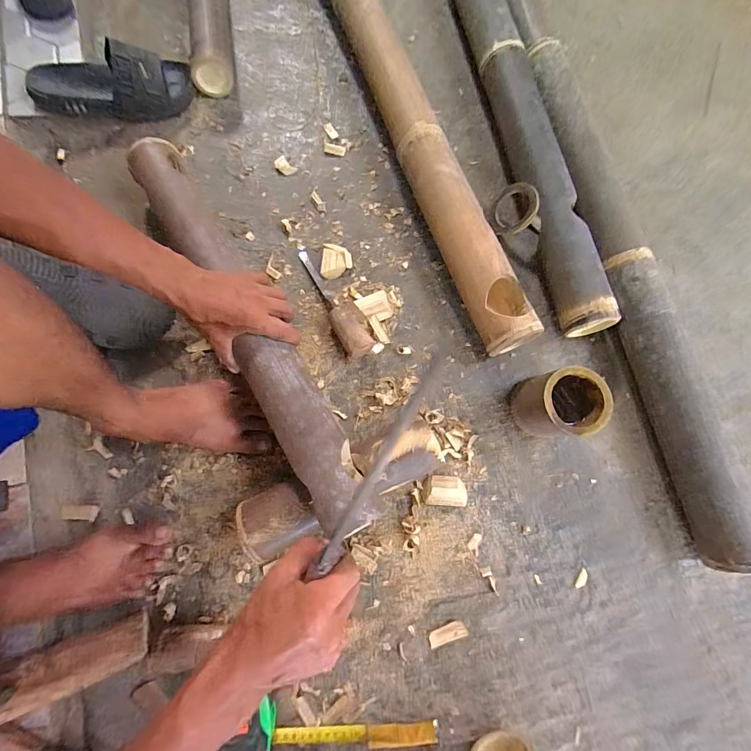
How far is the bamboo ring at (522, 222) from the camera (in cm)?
61.7
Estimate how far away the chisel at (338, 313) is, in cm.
58.0
